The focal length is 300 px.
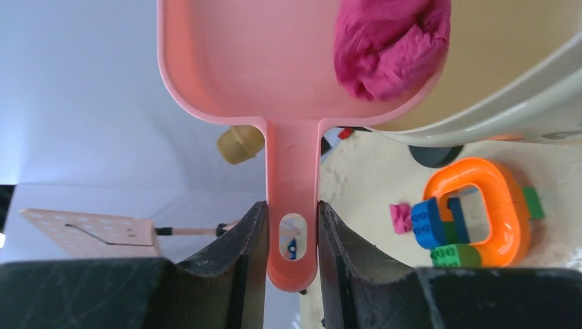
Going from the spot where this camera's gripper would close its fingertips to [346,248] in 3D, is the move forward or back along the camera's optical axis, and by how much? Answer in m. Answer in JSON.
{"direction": "back", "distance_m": 0.062}

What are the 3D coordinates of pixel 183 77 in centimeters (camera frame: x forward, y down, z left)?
(15.3, -4.7, 5.8)

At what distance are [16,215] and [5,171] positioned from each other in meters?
0.139

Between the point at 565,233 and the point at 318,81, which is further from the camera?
the point at 565,233

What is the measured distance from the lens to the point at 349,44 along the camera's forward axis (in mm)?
135

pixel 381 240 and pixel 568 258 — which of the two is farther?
pixel 381 240

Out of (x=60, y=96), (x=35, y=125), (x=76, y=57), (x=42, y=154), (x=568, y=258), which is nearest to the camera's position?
(x=568, y=258)

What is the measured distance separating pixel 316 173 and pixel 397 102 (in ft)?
0.166

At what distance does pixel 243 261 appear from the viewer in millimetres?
75

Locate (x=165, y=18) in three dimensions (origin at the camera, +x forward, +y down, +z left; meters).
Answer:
(0.146, -0.074, 0.065)

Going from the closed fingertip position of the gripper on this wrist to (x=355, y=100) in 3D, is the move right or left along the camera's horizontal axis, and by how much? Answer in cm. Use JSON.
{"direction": "right", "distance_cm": 3.2}

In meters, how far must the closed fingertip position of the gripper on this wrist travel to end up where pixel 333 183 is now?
0.650

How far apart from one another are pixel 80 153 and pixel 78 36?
0.440 m

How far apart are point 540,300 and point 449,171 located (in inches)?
14.73

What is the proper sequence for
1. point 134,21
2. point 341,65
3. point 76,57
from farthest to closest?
point 76,57 > point 134,21 > point 341,65

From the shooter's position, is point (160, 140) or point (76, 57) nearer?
point (76, 57)

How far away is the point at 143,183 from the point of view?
102.5cm

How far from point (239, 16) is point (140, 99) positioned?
592 millimetres

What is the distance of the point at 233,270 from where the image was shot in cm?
6.5

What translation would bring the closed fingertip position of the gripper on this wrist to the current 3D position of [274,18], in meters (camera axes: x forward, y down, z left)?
(0.015, -0.109, 0.010)

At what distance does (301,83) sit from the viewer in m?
0.162

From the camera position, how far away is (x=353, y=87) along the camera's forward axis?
0.141 m

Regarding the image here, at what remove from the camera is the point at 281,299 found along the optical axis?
41.22 inches

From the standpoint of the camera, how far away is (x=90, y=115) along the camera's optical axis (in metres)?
0.690

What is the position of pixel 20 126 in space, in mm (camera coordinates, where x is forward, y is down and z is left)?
(706, -101, 663)

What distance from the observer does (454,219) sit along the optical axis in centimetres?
37.9

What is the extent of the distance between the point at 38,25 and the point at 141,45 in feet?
0.502
